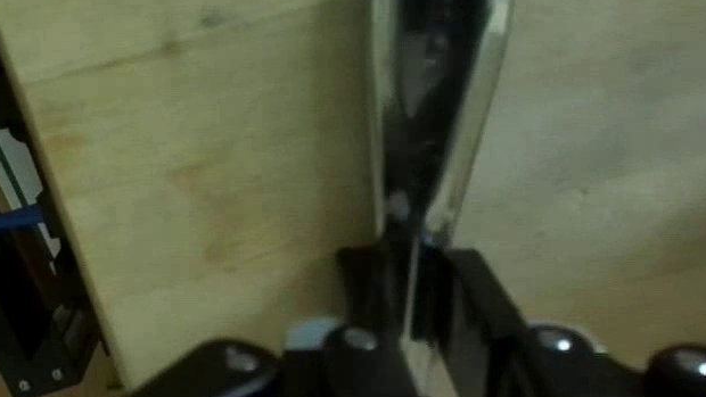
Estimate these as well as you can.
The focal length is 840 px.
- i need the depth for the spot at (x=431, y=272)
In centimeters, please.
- 16.3 centimeters.
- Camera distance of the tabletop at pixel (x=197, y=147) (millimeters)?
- 158 millimeters.
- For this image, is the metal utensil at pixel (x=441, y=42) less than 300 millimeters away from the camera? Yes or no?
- Yes.
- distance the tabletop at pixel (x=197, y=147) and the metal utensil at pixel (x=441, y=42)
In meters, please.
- 0.049 meters.
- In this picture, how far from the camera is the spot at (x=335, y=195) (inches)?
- 6.4 inches.
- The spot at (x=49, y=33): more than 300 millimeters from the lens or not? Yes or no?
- No.
